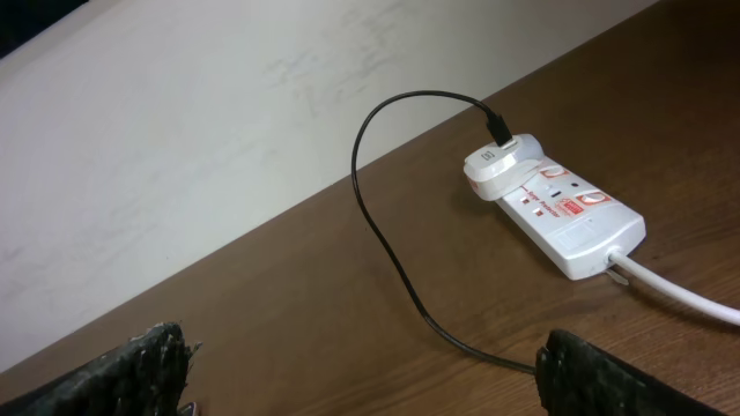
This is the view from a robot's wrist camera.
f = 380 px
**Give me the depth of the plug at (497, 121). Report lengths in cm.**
Around 35 centimetres.

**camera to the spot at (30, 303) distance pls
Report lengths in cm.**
Roughly 64 centimetres.

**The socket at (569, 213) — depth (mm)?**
301 millimetres, roughly.

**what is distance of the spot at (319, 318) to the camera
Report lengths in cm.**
The spot at (319, 318) sits about 39 centimetres away.

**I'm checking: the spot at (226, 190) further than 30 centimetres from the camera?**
Yes.

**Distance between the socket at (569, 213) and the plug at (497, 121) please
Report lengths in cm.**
They're about 11 centimetres apart.

